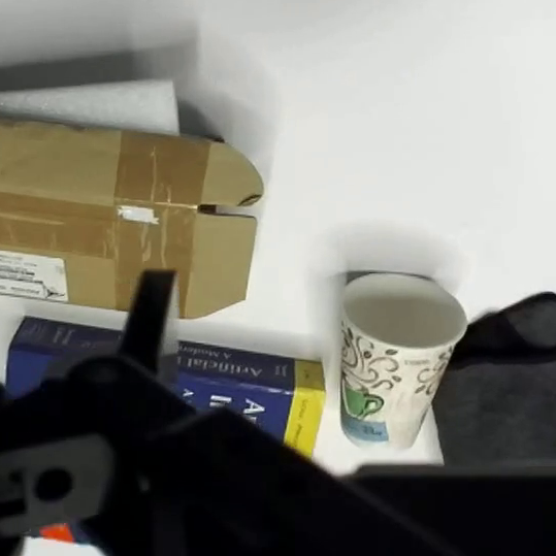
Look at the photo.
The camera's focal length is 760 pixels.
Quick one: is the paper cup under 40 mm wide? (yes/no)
no
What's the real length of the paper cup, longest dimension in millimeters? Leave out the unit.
131
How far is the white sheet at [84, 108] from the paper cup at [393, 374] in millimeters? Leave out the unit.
272
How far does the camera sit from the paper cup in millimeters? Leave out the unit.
518
